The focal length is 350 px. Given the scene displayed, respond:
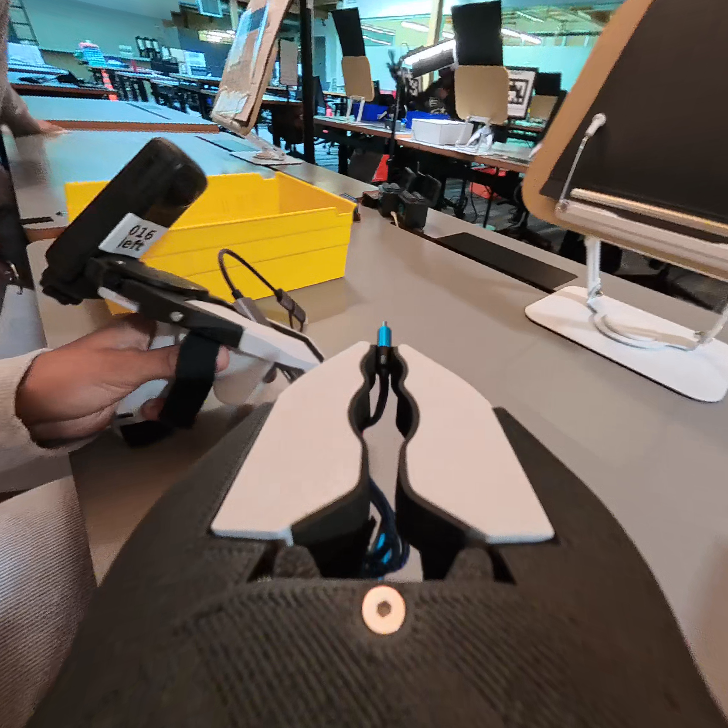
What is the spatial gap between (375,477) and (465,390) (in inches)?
6.87

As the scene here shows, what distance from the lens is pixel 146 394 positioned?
0.840ft

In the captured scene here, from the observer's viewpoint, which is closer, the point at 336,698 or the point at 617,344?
the point at 336,698

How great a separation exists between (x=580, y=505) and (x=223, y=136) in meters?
1.896

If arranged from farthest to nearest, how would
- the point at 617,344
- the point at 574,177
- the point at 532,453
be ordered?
the point at 617,344 → the point at 574,177 → the point at 532,453

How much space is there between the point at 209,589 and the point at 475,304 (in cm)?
47.6

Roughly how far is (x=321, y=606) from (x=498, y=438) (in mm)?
54

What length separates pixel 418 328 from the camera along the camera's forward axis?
421mm

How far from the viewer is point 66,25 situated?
15.050 ft

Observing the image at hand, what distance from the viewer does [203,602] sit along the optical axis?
0.182 feet

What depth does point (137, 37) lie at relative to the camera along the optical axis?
16.304 ft

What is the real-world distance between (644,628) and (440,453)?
4.3 centimetres

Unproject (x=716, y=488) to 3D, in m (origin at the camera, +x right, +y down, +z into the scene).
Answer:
(0.277, 0.098, 0.257)

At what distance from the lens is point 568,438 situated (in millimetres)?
293

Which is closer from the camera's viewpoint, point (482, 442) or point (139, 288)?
point (482, 442)

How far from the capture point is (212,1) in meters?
5.196

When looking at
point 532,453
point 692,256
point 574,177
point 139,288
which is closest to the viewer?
point 532,453

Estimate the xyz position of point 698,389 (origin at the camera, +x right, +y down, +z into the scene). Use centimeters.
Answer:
(35.2, 2.6, 34.6)

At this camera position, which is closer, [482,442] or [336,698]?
[336,698]

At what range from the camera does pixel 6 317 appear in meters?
0.635

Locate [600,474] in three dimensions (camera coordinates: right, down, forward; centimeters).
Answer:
(18.7, 8.7, 26.4)

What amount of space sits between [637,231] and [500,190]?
1950 millimetres

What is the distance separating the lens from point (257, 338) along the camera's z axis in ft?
0.751
